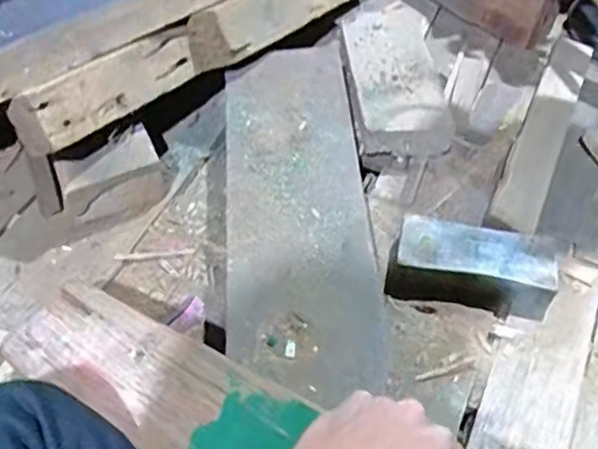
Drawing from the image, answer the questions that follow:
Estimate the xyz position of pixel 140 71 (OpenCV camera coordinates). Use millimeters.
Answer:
(-175, -168, 695)

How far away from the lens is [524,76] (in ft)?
2.970

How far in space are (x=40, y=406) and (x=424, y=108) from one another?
57.6cm

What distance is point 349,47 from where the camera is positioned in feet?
2.804

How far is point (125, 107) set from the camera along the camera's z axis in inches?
27.07

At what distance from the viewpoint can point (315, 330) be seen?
1.855ft

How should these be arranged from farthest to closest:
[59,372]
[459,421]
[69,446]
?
[459,421] > [59,372] > [69,446]

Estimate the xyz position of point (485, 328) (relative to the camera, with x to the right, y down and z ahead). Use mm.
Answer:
(195, 108, 656)

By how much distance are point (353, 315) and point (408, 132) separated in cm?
28.9

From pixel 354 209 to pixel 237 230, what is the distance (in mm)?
120

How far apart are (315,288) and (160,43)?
1.126 feet

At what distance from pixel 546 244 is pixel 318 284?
26.2 centimetres

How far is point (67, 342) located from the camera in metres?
0.557

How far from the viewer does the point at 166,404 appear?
1.559ft

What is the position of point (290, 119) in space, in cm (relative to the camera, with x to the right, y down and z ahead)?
(-1.0, -12.1, 72.9)

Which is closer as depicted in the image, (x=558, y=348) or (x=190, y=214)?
(x=558, y=348)

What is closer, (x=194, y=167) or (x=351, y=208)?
(x=351, y=208)

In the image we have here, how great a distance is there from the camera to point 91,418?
40.7 cm

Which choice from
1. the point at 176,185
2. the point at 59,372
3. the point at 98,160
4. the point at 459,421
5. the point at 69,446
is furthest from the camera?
the point at 176,185

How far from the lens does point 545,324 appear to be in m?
0.659

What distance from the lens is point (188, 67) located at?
75.2 centimetres

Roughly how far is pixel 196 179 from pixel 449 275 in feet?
1.094

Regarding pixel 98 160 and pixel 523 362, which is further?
pixel 98 160
